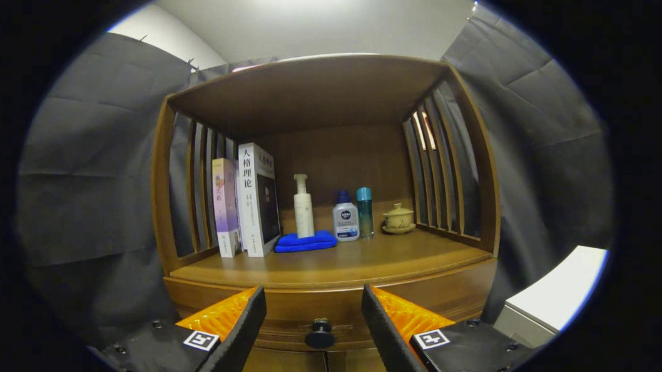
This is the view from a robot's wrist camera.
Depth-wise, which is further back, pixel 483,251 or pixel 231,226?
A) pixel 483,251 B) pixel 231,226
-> B
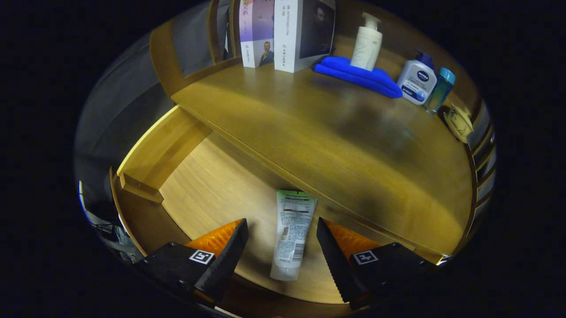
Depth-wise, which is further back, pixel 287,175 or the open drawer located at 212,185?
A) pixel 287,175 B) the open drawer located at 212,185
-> B
